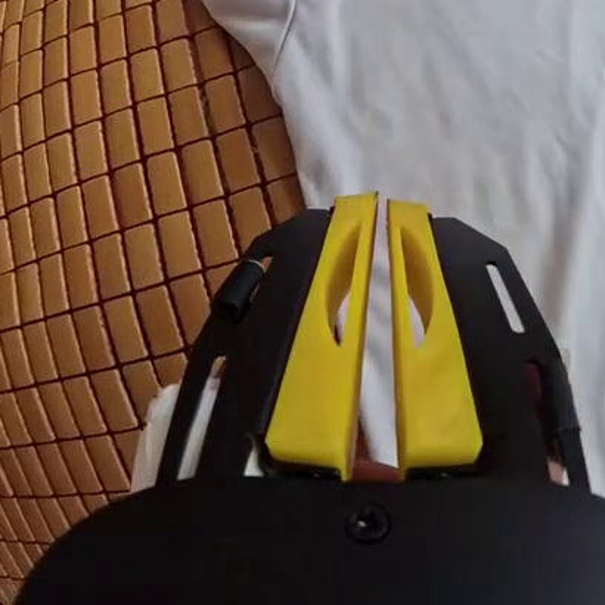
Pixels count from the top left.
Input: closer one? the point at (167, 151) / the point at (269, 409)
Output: Looks like the point at (269, 409).
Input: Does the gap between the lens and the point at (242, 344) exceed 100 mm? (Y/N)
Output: N
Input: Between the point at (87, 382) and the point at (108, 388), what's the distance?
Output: Somewhere around 15 mm.
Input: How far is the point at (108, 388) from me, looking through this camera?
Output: I'd estimate 249 mm.
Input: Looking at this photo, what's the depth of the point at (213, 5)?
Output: About 223 mm.
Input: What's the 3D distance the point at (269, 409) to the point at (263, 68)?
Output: It's about 219 mm.
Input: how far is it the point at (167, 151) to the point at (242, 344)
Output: The distance is about 198 mm.
